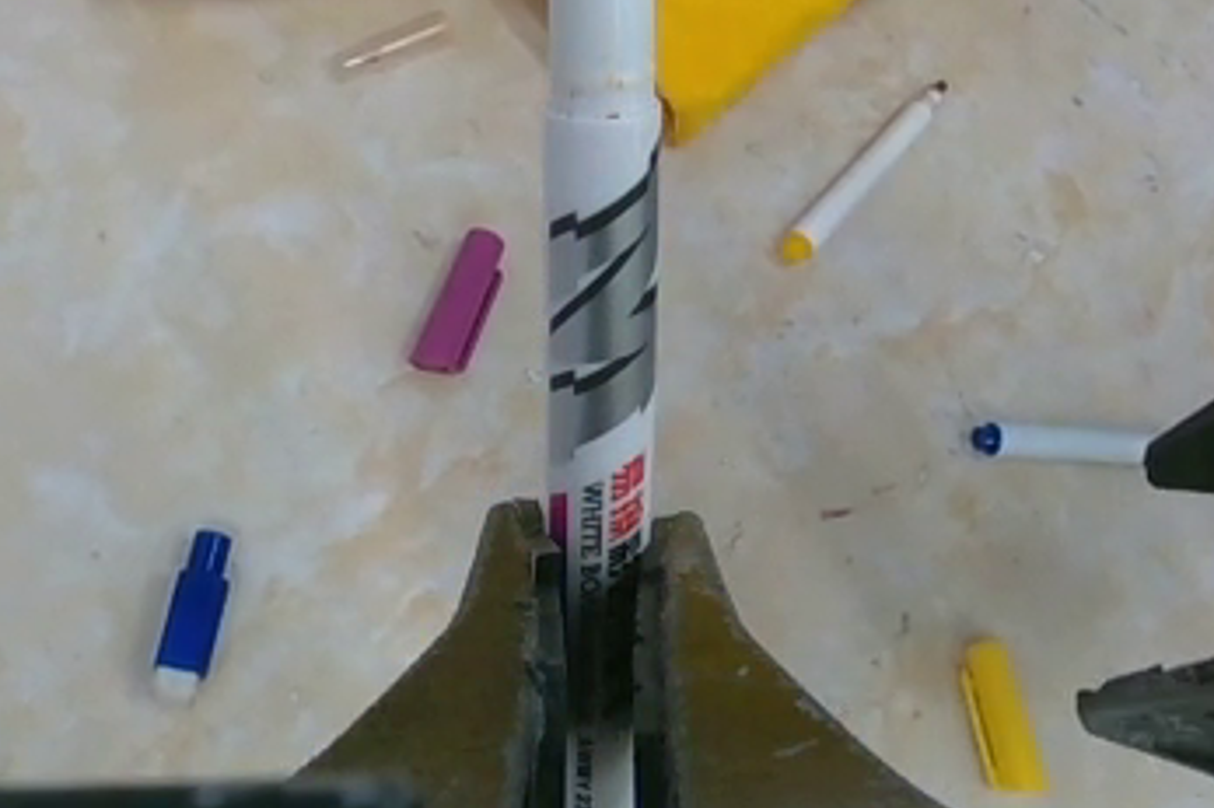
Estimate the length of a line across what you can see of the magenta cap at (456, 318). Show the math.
True size: about 4.1 cm
Opposite edges: (432, 374), (494, 236)
Apparent size = sqrt((494 - 432)^2 + (374 - 236)^2) = 151 px
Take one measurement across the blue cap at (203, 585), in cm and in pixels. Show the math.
True size: about 3.2 cm
Opposite edges: (181, 669), (218, 534)
Apparent size = sqrt((218 - 181)^2 + (669 - 534)^2) = 140 px
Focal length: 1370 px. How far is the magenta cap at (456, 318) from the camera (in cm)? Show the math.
Depth = focal length * true size / apparent size = 1370 * 4.1 / 151 = 37.2 cm
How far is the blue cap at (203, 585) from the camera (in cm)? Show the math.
Depth = focal length * true size / apparent size = 1370 * 3.2 / 140 = 31.3 cm
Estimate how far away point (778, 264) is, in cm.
39.8
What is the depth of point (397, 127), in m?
0.376
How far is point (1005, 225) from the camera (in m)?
0.426
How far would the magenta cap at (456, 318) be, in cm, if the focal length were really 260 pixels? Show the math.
Depth = focal length * true size / apparent size = 260 * 4.1 / 151 = 7.1 cm
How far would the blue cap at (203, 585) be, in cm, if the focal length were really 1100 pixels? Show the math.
Depth = focal length * true size / apparent size = 1100 * 3.2 / 140 = 25.1 cm
